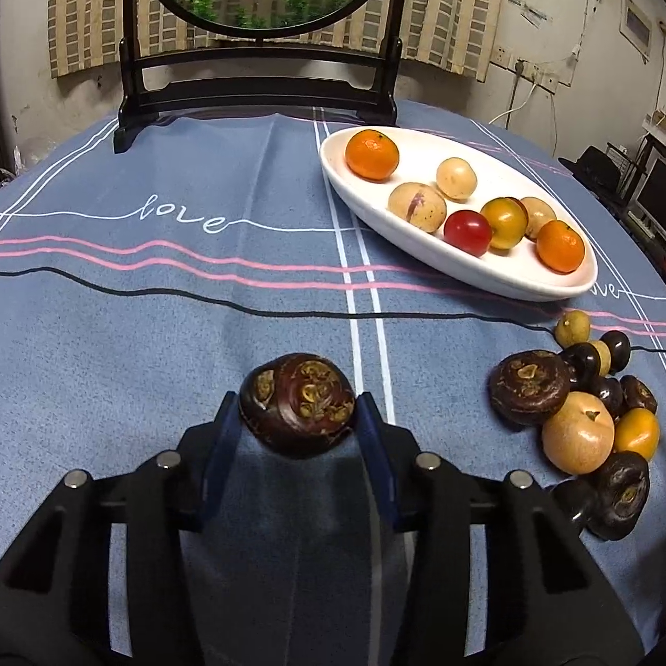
Which sits closer to the frame's right border: the dark brown round fruit at pixel column 295, row 401 or the red cherry tomato at pixel column 467, row 231? -> the red cherry tomato
Which way in the image should the red cherry tomato at pixel column 467, row 231 be dragged so it ends up nearer the dark brown round fruit at pixel column 295, row 401, right or left? -> left
